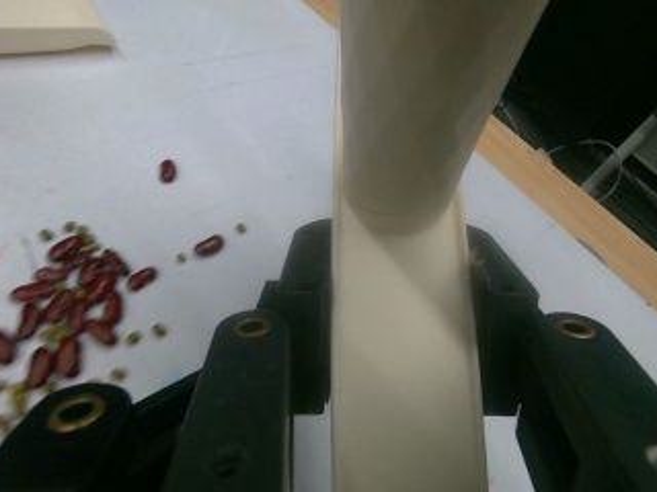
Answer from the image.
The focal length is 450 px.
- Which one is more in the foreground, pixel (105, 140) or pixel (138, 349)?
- Pixel (138, 349) is closer.
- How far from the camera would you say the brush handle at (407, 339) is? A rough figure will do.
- About 3 inches from the camera.
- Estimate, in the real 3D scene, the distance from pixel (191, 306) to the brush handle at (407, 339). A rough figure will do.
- Roughly 6 inches.
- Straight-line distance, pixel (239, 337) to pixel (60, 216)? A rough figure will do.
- Somewhere around 7 inches.
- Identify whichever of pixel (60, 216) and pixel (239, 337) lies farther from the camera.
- Pixel (60, 216) is more distant.
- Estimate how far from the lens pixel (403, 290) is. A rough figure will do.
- It's 3 inches away.
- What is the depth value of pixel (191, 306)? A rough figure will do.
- Approximately 8 inches.
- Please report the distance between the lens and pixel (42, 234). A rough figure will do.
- I'd say 8 inches.
